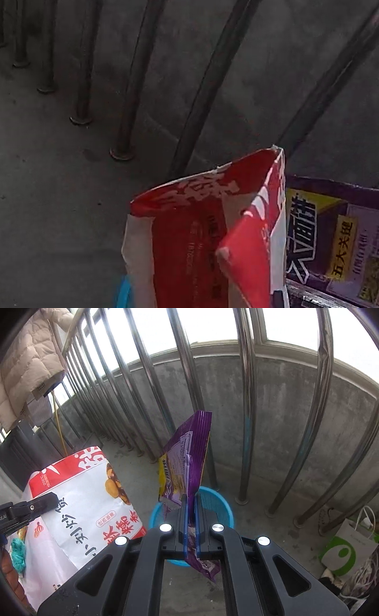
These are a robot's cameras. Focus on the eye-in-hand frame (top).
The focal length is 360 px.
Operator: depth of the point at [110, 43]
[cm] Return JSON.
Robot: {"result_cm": 82.4}
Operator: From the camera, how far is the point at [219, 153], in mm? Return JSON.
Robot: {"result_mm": 795}
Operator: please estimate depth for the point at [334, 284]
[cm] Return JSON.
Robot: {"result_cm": 23.4}
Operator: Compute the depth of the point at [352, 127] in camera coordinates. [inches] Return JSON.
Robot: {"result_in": 22.1}
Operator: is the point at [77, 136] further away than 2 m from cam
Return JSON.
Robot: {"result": false}
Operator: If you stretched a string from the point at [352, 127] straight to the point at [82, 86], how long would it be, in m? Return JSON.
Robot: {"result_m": 0.556}
